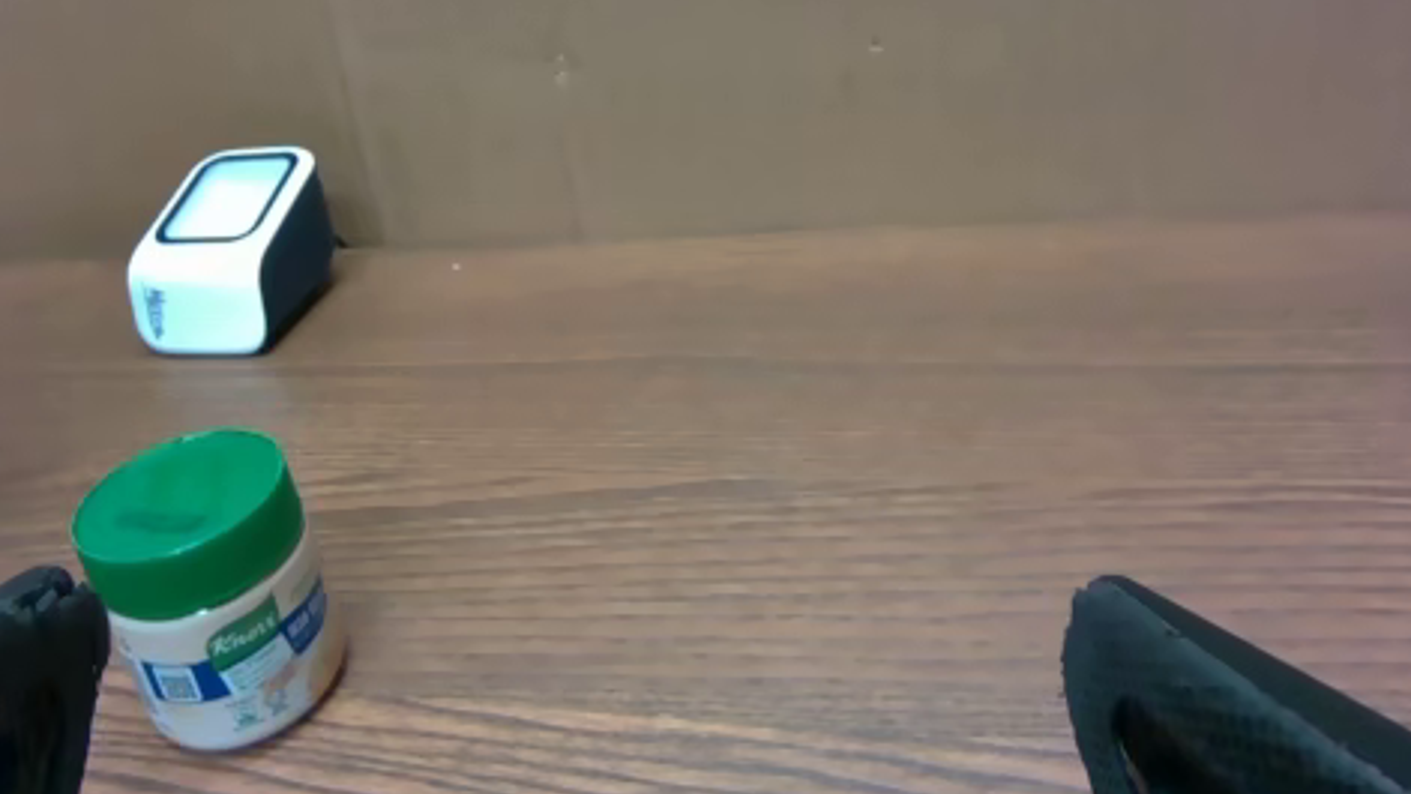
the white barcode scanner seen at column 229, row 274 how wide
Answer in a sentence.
The span of the white barcode scanner seen at column 229, row 274 from edge to edge is 4.5 in.
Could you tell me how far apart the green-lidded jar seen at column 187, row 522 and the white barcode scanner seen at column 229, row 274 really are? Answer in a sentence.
The green-lidded jar seen at column 187, row 522 and the white barcode scanner seen at column 229, row 274 are 11.3 in apart.
